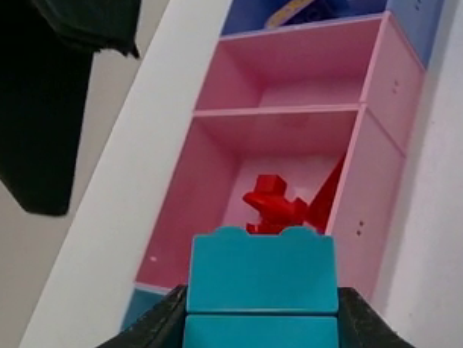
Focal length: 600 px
I want to know how far the teal lego located at (243, 272) is from the camera. Report lengths in cm. Tell me briefly.
=> In camera coordinates, the teal lego located at (243, 272) has a depth of 12.6cm.
What size is the teal lego located at (243, 272) along its longest edge? Report lengths in cm. Tell me briefly.
=> Lengthwise, the teal lego located at (243, 272) comes in at around 3.1cm.
